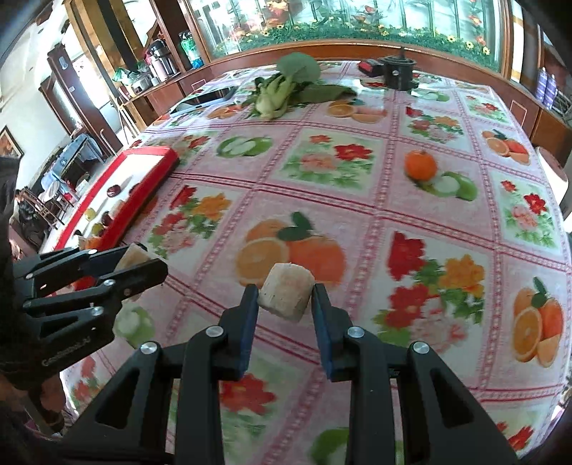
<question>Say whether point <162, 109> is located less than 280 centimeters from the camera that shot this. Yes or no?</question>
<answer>yes</answer>
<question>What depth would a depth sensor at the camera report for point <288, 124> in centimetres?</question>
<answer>27.5 centimeters or so.</answer>
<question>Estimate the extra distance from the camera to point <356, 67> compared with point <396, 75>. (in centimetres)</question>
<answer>by 10.3 centimeters</answer>
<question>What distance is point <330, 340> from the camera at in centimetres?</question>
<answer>Close to 7.4 centimeters.</answer>
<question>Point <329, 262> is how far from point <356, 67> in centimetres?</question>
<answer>47.8 centimeters or so.</answer>
